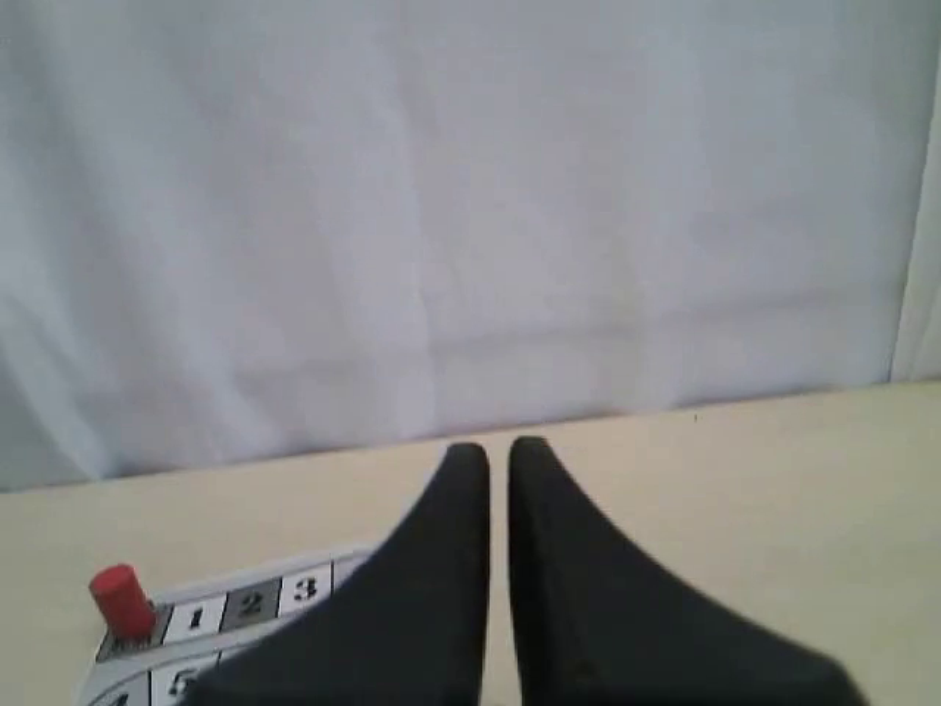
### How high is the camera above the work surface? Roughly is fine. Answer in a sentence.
The camera is at 413 mm.

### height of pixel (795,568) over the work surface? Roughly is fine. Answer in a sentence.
It's 0 mm up.

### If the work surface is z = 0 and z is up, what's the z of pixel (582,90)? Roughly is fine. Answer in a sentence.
Its height is 344 mm.

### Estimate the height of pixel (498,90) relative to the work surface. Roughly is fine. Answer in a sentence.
It's 357 mm up.

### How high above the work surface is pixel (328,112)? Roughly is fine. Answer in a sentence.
Its height is 364 mm.

